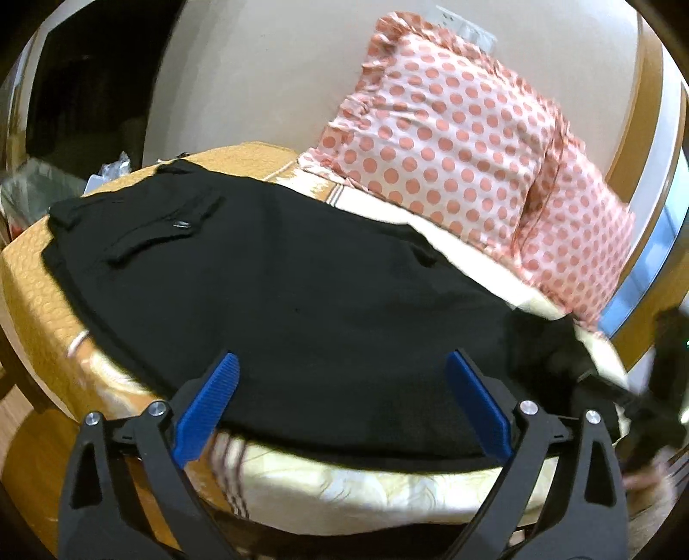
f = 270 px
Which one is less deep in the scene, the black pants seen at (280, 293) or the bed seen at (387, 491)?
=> bed
